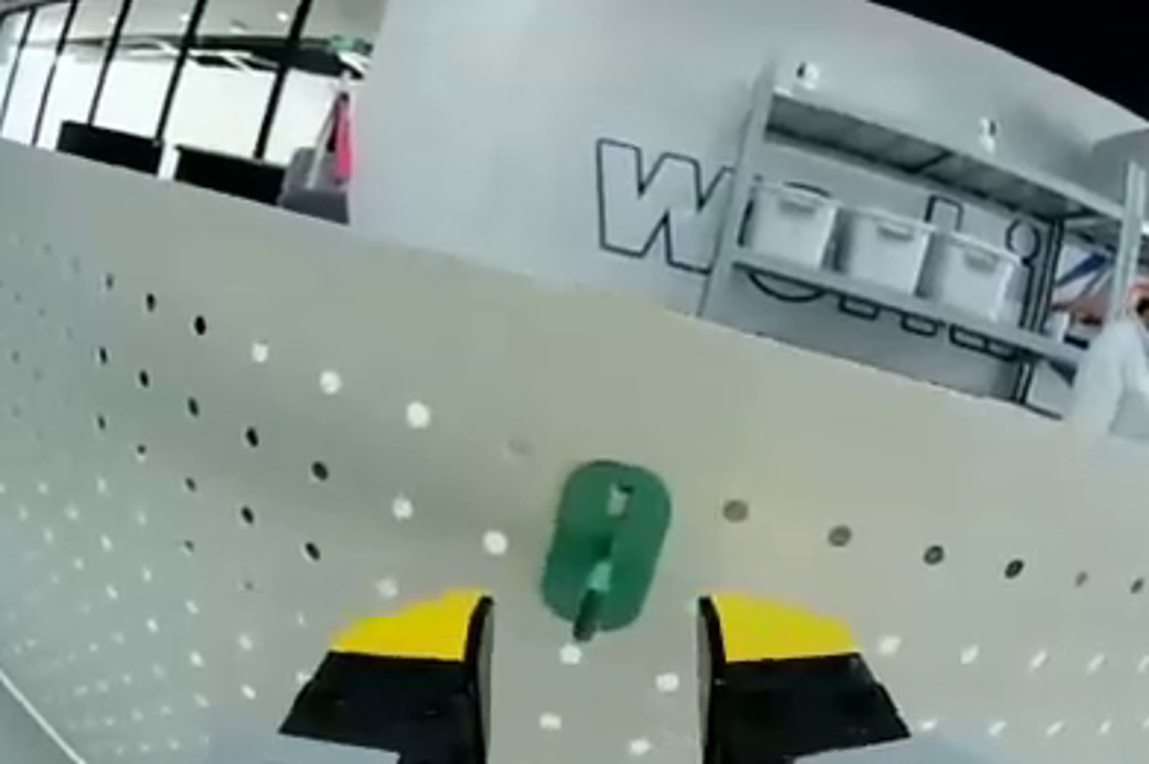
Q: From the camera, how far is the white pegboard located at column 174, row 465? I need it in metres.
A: 0.161 metres
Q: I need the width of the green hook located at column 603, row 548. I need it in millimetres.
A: 25 millimetres
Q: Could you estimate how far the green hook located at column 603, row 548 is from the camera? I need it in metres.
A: 0.137 metres
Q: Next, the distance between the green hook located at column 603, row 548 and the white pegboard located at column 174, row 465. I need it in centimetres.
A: 13.8 centimetres
